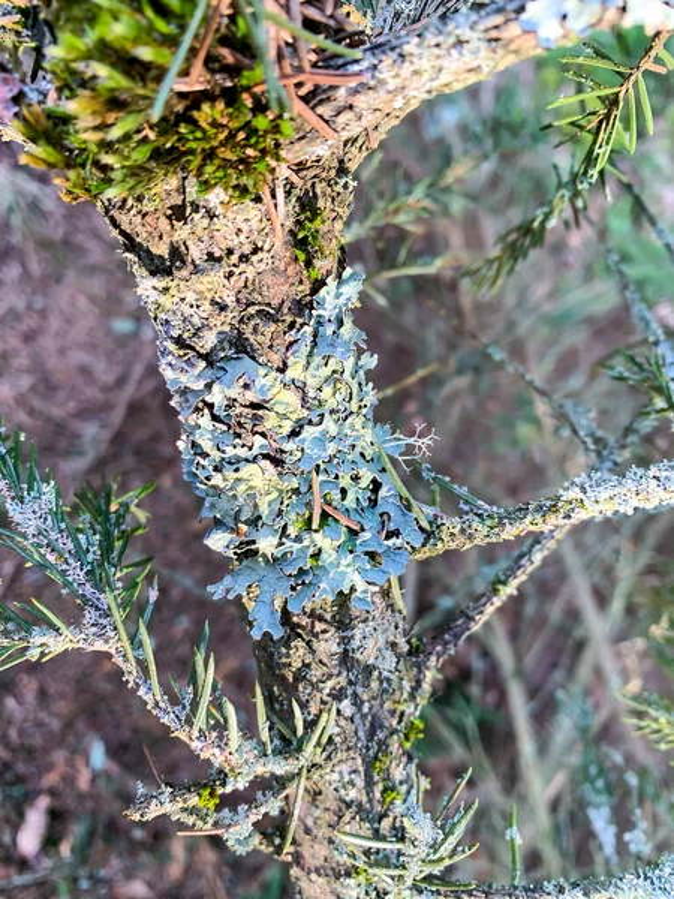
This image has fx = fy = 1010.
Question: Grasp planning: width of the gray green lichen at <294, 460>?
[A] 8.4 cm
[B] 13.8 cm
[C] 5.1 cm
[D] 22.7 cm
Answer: [C]

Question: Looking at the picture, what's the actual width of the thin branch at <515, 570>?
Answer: 0.7 cm.

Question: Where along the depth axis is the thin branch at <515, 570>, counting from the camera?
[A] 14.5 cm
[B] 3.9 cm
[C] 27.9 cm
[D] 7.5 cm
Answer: [C]

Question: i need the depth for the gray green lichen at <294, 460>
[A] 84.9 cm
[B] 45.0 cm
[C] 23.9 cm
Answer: [C]

